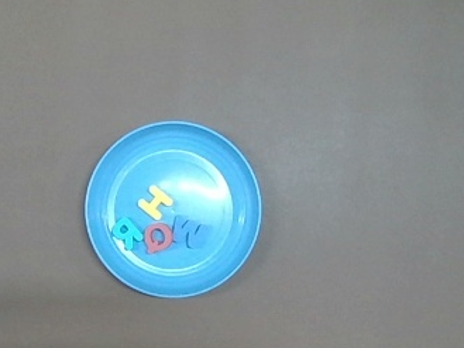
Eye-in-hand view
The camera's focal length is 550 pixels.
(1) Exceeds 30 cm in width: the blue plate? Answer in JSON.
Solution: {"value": false}
